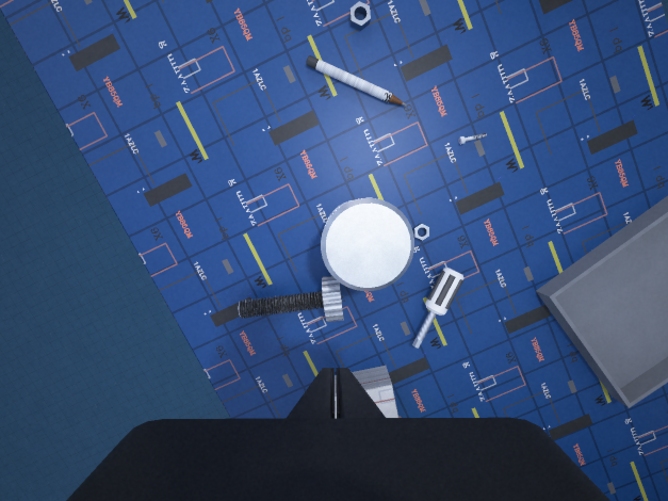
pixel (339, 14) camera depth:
325 mm
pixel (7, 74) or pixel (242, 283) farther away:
Pixel (7, 74)
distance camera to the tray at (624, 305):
366 mm
